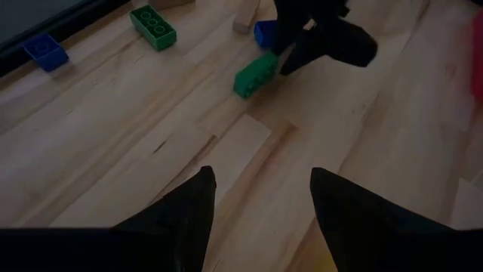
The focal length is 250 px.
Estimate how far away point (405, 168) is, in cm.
31.1
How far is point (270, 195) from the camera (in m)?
0.271
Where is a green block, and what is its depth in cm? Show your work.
Position in the image: (156, 30)
Edge pixels: (144, 35), (162, 17)
Size in pixels = sqrt((162 - 144)^2 + (35 - 17)^2) = 25 px
Actual size ≈ 3.6 cm
Depth = focal length * actual size / size in pixels = 250 * 3.6 / 25 = 36.0 cm
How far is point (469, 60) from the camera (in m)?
0.423
